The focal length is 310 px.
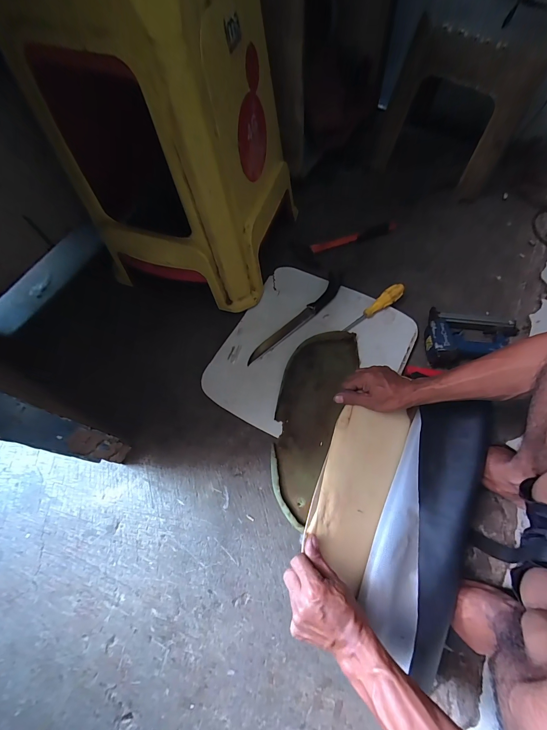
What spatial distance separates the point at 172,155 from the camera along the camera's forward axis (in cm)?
45.9

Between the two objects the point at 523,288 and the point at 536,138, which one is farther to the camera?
the point at 536,138

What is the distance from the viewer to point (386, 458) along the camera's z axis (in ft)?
1.768

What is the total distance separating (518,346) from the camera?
0.405m

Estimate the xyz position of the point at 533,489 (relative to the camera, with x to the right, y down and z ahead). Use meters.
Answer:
(0.359, 0.175, 0.394)

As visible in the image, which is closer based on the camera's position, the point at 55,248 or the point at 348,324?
the point at 348,324

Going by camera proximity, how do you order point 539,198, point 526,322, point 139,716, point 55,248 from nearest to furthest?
point 139,716
point 526,322
point 55,248
point 539,198

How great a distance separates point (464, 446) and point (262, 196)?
1.913 feet

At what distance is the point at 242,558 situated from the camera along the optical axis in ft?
1.679

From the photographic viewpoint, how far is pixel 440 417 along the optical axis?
547 mm

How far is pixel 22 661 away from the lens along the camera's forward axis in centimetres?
46.6

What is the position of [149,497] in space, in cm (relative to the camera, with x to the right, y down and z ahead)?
(-22.6, 24.9, 56.6)

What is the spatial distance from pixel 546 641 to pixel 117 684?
1.880 ft

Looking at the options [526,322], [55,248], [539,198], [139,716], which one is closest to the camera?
[139,716]

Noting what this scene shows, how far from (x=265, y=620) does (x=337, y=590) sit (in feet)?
0.606

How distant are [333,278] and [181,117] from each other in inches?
16.55

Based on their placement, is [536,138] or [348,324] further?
[536,138]

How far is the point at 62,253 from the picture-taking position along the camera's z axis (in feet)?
2.541

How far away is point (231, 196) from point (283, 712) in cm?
80.0

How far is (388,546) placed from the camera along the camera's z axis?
444mm

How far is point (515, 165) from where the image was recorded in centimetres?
95.3

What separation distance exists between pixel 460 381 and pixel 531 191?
0.834 metres

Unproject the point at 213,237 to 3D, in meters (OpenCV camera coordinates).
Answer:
(-0.102, -0.217, 0.566)
